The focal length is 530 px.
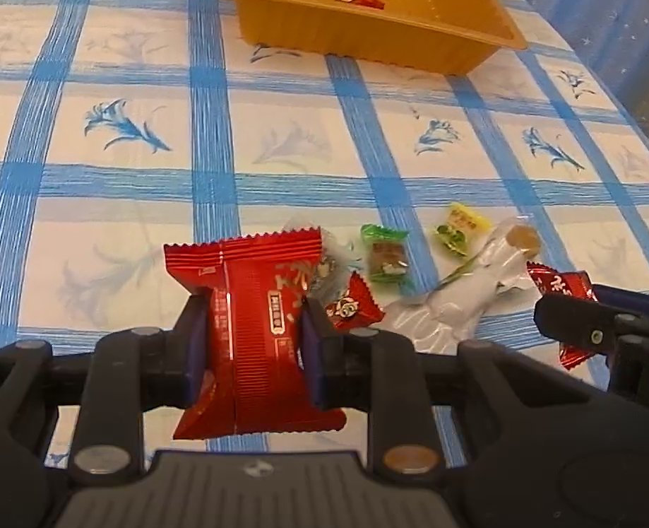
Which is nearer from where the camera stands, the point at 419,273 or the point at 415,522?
the point at 415,522

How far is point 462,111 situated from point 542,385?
15.07 inches

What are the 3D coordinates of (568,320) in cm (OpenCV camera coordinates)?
(9.7, 2.5, 19.3)

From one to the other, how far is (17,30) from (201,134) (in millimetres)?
196

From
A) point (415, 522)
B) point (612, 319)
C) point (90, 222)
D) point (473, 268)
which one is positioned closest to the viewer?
point (415, 522)

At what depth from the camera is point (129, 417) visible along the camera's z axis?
2.81 inches

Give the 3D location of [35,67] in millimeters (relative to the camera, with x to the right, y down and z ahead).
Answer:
(-214, -142, 329)

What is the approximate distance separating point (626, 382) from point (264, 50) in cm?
36.9

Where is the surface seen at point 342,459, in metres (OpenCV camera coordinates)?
(0.003, 0.026, 0.066)

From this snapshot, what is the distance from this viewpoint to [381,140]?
14.93 inches

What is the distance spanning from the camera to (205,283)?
15.1 cm

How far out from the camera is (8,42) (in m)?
0.34

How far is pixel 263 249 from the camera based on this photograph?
158 millimetres

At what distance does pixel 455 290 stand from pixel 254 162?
151 millimetres

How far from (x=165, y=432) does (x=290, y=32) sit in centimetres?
31.9

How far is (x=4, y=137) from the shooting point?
28.6 cm

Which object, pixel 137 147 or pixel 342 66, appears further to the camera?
pixel 342 66

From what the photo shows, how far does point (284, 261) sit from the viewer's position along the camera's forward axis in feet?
0.52

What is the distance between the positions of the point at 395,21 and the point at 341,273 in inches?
8.56

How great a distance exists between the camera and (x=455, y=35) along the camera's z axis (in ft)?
1.28

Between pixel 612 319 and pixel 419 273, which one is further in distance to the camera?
pixel 419 273

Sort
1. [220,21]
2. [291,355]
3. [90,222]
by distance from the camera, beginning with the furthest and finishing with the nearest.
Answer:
[220,21] > [90,222] > [291,355]

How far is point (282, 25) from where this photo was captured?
387 millimetres
